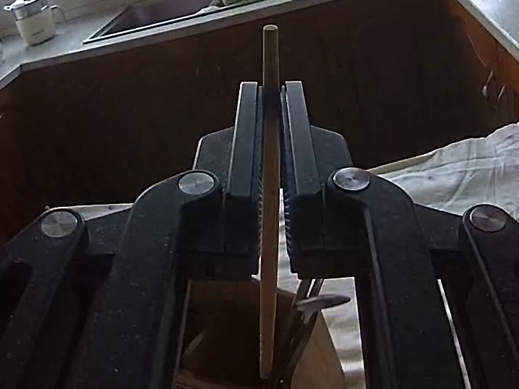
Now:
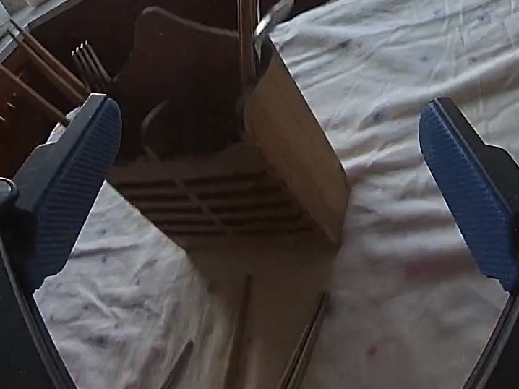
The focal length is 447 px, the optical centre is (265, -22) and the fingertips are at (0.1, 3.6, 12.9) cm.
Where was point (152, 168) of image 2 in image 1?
[186, 379]
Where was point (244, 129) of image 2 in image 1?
[289, 387]
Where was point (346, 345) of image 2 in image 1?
out of view
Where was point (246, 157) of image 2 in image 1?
out of view
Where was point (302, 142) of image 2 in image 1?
[327, 383]
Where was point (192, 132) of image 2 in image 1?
[232, 366]
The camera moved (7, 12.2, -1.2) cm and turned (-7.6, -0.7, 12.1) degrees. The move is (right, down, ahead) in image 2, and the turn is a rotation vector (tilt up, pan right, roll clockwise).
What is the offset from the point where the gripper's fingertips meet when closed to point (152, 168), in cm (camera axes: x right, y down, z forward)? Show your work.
Match in image 1: (186, 379)
Lens distortion: too large to triangulate
Depth by eye ≈ 24.3 cm
Right of the camera ≈ -6.7 cm
Down from the camera ≈ 11.3 cm
From the fingertips = (right, down, depth) - fingertips = (-6.7, 11.3, 24.3) - (0.1, 3.6, 12.9) = (-6.8, 7.7, 11.4) cm
Between the fingers? no
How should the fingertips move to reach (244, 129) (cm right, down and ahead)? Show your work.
Match in image 1: (289, 387)
Lens distortion: too large to triangulate
Depth by eye ≈ 20.5 cm
Right of the camera ≈ -1.0 cm
Down from the camera ≈ 7.2 cm
From the fingertips = (right, down, depth) - fingertips = (-1.0, 7.2, 20.5) - (0.1, 3.6, 12.9) = (-1.1, 3.6, 7.6) cm
Between the fingers? no
